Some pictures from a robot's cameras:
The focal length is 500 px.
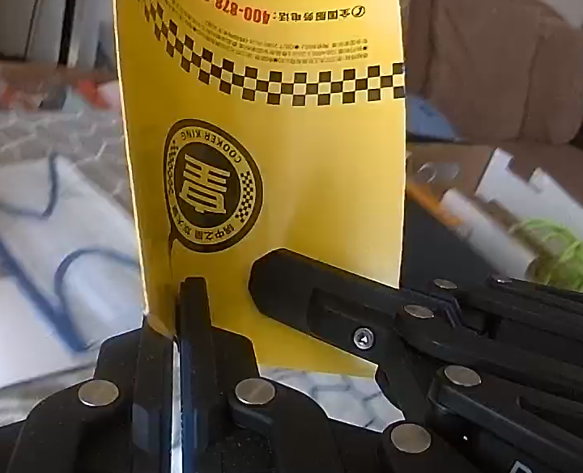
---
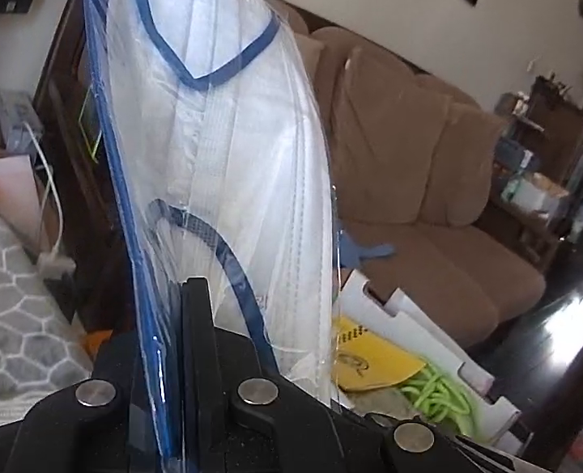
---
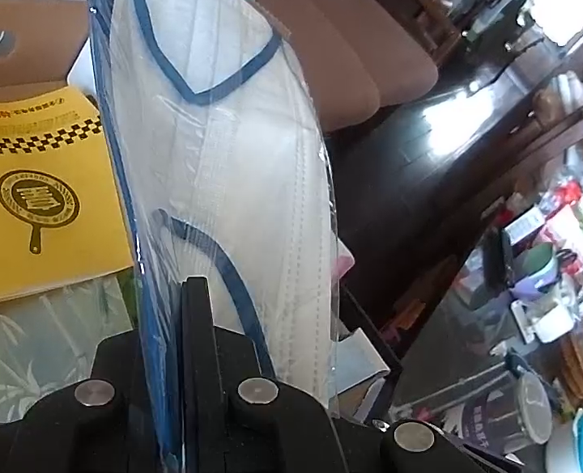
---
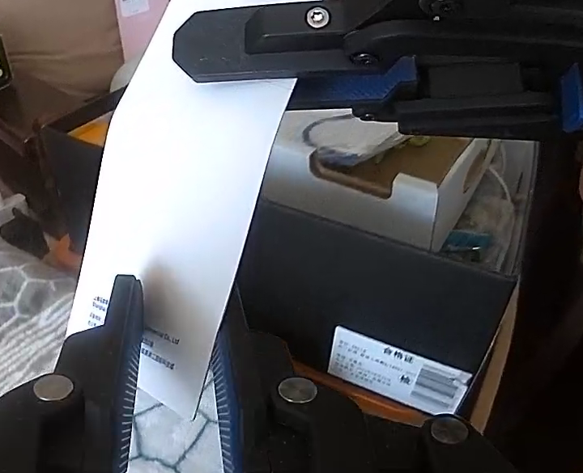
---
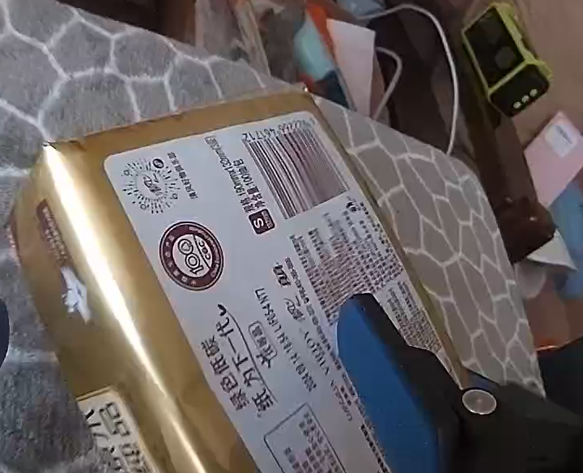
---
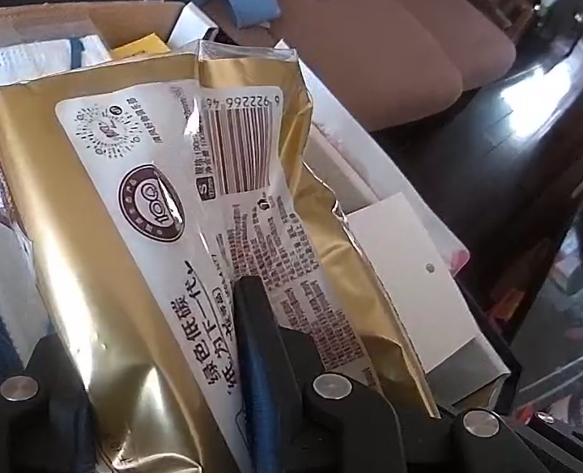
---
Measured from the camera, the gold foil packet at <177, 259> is 9.0 centimetres away.
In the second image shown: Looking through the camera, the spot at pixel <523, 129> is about 271.5 centimetres away.
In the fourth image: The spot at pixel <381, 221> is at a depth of 28.2 centimetres.
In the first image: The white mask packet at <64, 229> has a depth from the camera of 29.4 centimetres.
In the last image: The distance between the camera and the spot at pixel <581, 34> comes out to 358.9 centimetres.
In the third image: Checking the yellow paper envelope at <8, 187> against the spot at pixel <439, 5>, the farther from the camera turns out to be the spot at pixel <439, 5>.
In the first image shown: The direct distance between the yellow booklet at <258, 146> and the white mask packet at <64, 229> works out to 20.0 centimetres.
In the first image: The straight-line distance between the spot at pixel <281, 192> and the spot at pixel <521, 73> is 166.6 centimetres.
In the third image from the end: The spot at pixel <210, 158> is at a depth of 12.9 centimetres.
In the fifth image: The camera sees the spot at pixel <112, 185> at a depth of 10.1 centimetres.
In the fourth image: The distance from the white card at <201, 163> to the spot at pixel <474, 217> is 26.3 centimetres.
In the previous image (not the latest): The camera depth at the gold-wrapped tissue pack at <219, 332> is 10.4 centimetres.
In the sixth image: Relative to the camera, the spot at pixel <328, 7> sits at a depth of 94.7 centimetres.
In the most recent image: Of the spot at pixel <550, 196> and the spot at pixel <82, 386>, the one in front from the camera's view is the spot at pixel <82, 386>.
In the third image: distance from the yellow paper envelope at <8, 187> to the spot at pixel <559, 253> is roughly 133.1 centimetres
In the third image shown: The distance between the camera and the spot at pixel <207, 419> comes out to 7.9 centimetres.
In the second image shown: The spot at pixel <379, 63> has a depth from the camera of 146.8 centimetres.
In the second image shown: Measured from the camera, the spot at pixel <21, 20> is 96.9 centimetres away.
